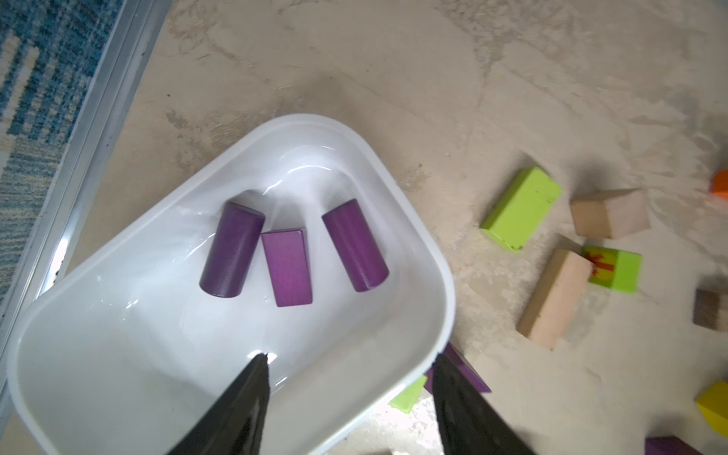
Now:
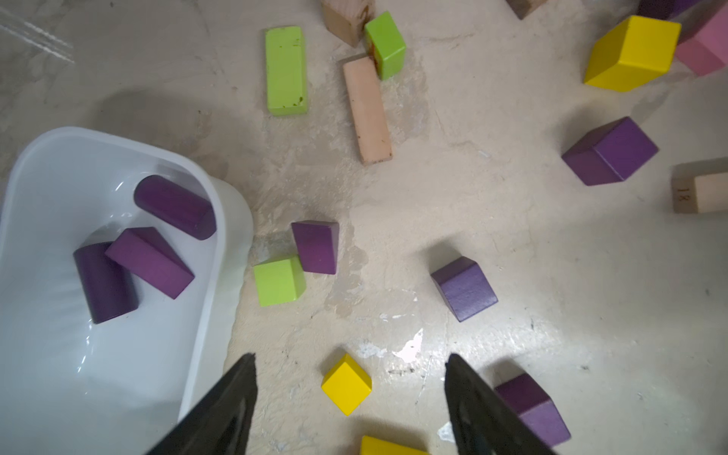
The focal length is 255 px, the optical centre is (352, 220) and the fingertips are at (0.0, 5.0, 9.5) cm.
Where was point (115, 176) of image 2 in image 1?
[307, 155]
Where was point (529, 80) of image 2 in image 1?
[665, 368]
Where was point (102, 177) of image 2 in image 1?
[302, 150]
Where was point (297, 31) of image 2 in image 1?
[557, 192]
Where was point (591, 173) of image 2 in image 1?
out of view
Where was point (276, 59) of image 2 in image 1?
[526, 198]
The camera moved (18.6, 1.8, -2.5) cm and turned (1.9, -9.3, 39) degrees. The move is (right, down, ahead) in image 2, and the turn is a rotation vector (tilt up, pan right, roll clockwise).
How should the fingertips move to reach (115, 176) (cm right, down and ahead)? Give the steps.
Same point in image 1: (307, 155)
Lens distortion: small
Without the rotation = (307, 155) rotated by (-1.9, 9.3, -39) degrees = (319, 193)
Shift in x = 319 - 115 = 204 px
Pixels from centre = 319 - 352 = -33 px
Depth = (focal length * move right - pixels from centre * move ahead) / shift = (255 * 18.6 - (-33) * (-2.5)) / 204 = (4743 - 82.5) / 204 = 4660.5 / 204 = 22.8 cm
Right of the camera: about -21.2 cm
Down from the camera: about -3.7 cm
Offset = (right, down, depth) - fingertips = (-21.2, -3.7, 22.8) - (0.0, 5.0, 9.5) = (-21.2, -8.7, 13.3) cm
Would the fingertips close on that exact spot? no
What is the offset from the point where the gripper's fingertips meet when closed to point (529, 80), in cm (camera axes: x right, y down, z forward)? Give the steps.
Same point in image 1: (665, 368)
Lens distortion: small
Without the rotation = (665, 368) rotated by (-1.9, 9.3, -39) degrees = (837, 106)
Shift in x = 837 - 529 = 308 px
Pixels from centre = 837 - 352 = 485 px
Depth = (focal length * move right - pixels from centre * move ahead) / shift = (255 * 18.6 - 485 * (-2.5)) / 308 = (4743 - (-1212.5)) / 308 = 5955.5 / 308 = 19.3 cm
Right of the camera: about 13.5 cm
Down from the camera: about -10.0 cm
Offset = (right, down, depth) - fingertips = (13.5, -10.0, 19.3) - (0.0, 5.0, 9.5) = (13.5, -15.0, 9.8) cm
Would the fingertips close on that exact spot? no
